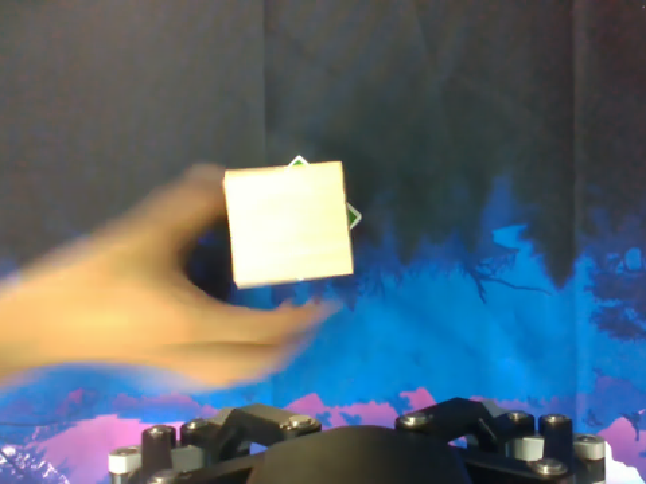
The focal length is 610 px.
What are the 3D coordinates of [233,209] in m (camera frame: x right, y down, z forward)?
(-0.046, -0.017, 0.317)

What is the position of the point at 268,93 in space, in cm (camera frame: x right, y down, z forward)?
(-3.8, -10.3, 42.5)

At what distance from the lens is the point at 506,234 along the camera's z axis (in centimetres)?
41.6

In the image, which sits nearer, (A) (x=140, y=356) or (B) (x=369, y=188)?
(A) (x=140, y=356)

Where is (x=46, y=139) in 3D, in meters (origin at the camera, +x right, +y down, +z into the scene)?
(-0.189, -0.071, 0.434)

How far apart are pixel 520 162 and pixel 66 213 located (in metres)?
0.315

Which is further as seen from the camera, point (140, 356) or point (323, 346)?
point (323, 346)

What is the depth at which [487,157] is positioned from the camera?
1.367ft

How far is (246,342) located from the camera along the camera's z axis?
0.309m

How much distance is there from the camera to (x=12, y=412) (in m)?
0.438

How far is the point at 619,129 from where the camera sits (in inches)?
16.17

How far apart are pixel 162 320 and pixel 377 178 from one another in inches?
7.41

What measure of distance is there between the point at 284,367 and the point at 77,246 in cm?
16.5

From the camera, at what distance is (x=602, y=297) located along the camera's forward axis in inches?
16.24

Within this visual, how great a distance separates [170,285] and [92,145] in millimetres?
176

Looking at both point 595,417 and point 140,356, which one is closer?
point 140,356

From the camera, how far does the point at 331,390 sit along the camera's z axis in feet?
1.392

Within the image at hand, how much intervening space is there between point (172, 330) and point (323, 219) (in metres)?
0.091

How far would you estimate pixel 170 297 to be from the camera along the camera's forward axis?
0.300 m

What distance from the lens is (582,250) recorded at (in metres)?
0.413

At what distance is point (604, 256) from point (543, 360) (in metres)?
0.085
